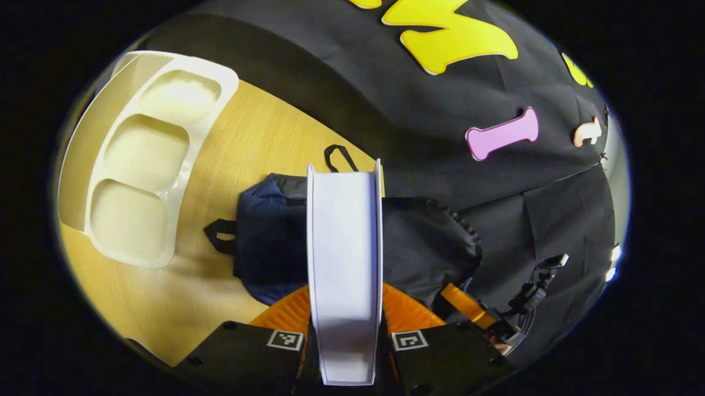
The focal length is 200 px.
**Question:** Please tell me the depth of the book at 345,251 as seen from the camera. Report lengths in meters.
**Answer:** Approximately 0.097 m

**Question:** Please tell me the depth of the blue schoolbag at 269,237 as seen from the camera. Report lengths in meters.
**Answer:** Approximately 0.297 m

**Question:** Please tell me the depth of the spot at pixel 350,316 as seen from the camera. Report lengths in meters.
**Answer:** Approximately 0.089 m

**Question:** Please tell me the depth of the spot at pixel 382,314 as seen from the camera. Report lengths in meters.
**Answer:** Approximately 0.090 m

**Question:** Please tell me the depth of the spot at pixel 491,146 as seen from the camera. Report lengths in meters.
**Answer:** Approximately 0.474 m

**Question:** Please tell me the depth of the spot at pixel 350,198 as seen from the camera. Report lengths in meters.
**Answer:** Approximately 0.104 m

